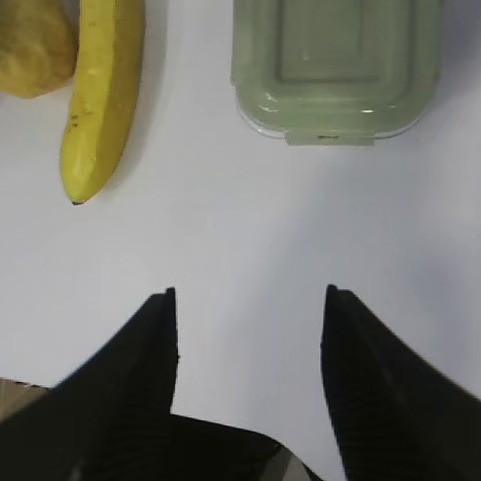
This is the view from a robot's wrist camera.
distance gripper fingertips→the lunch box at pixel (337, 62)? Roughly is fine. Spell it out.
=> One hundred sixty-eight millimetres.
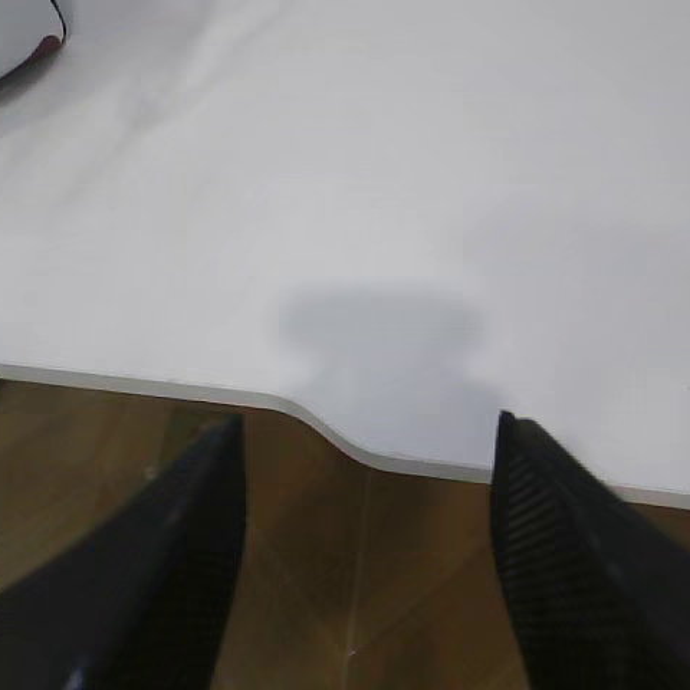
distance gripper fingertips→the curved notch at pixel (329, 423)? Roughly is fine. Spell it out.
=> Two hundred sixteen millimetres.
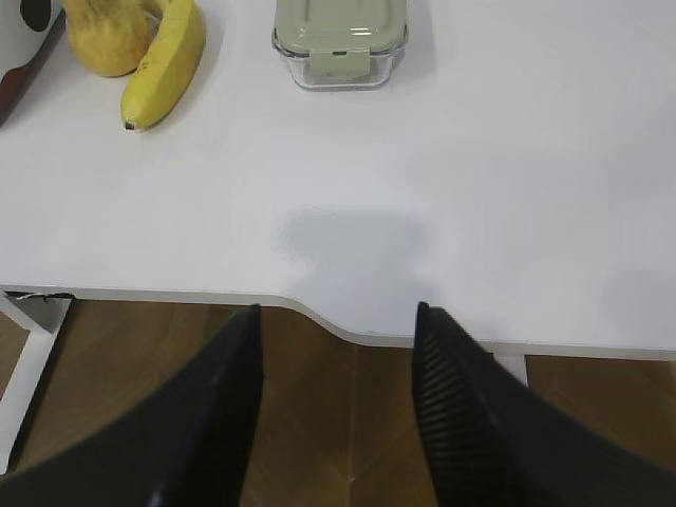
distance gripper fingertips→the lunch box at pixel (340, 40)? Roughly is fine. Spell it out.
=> Three hundred twenty millimetres.
